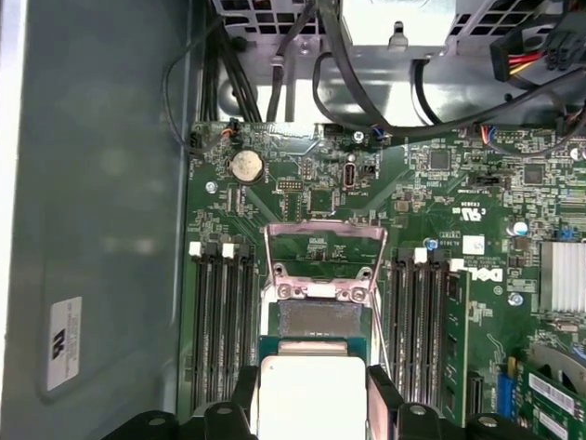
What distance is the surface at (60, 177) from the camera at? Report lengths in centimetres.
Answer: 11.9 cm
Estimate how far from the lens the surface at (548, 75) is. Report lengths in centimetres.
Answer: 22.7 cm
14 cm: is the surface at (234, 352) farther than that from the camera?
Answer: yep
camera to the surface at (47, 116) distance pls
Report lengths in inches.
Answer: 4.4 in
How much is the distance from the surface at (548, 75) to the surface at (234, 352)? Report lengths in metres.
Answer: 0.262 m
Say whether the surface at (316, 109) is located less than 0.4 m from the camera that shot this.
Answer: yep
